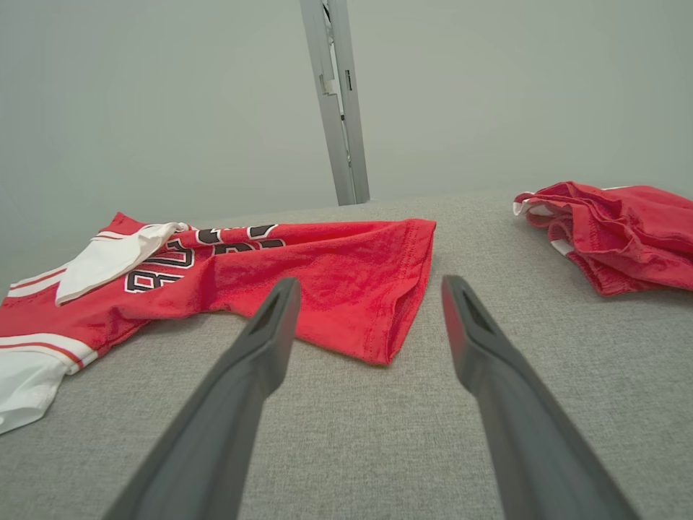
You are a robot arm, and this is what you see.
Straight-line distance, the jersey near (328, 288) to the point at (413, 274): 7 cm.
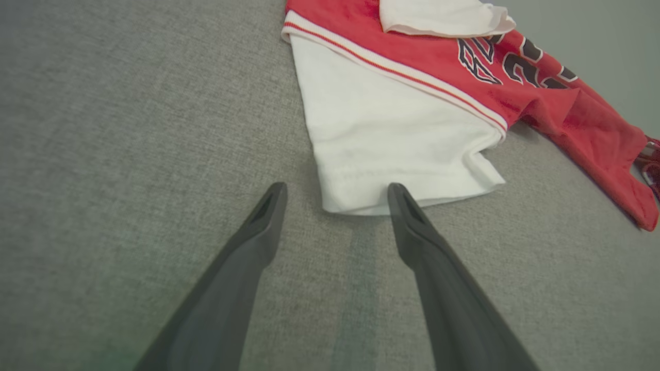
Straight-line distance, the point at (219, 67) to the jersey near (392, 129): 9 cm.
